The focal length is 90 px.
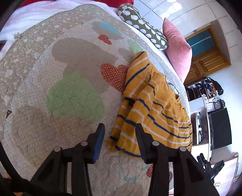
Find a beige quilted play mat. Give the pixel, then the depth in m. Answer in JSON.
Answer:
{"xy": [45, 93], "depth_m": 0.103}

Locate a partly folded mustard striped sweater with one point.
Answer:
[153,108]

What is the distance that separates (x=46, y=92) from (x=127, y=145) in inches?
5.90

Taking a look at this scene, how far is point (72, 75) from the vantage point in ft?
0.460

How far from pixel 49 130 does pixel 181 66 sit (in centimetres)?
73.6

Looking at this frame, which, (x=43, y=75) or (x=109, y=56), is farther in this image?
(x=109, y=56)

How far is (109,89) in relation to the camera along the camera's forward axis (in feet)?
0.589

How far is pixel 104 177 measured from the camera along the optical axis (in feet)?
0.369

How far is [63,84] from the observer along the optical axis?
0.127 metres

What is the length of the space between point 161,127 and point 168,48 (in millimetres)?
599

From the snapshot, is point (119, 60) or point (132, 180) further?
point (119, 60)

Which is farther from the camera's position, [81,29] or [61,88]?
[81,29]

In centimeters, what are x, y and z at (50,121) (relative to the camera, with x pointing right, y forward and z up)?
(-9.5, 9.7, -2.6)

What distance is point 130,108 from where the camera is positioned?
0.602 ft

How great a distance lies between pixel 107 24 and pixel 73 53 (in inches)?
8.87

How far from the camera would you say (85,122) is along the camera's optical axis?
132 mm

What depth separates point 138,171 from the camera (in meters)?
0.157

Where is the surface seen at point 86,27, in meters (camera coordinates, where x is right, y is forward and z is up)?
(-0.097, 0.190, 0.214)

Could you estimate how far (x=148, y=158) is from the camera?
0.065 meters
